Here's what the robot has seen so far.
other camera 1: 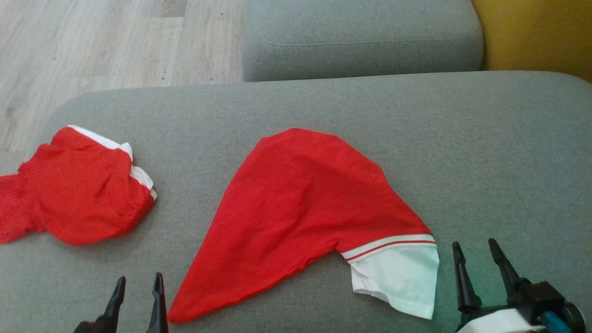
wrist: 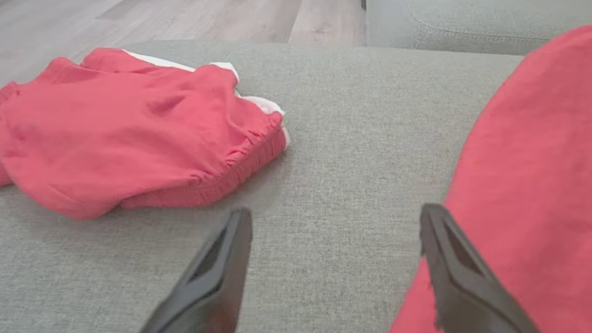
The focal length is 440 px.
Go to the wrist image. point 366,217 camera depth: 247 mm
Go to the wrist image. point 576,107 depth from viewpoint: 261 mm
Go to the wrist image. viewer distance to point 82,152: 242 mm
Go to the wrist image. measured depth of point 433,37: 682 mm
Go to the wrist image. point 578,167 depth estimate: 239 mm
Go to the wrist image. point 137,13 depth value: 1755 mm
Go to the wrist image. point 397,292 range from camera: 209 mm
